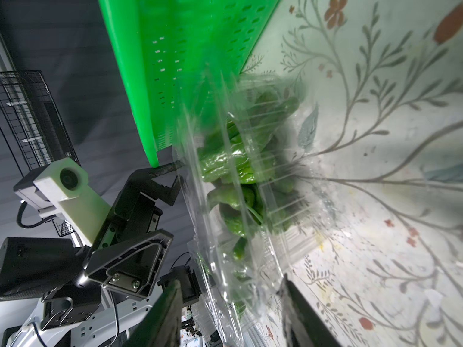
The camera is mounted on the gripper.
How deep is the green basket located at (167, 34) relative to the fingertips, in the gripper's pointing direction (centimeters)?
5.8 centimeters
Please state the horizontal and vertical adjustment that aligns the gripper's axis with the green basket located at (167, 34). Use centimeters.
Left: 3.4 centimeters, up: 10.2 centimeters
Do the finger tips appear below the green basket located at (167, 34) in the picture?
Yes
